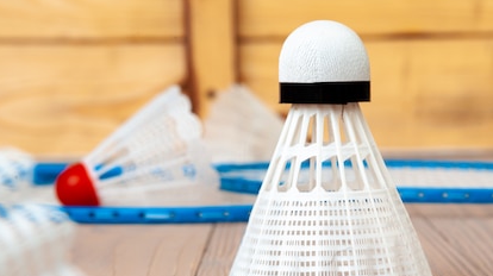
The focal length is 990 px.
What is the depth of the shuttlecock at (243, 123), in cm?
57.9
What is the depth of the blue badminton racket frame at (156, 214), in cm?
43.9
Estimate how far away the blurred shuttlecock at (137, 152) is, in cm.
45.9
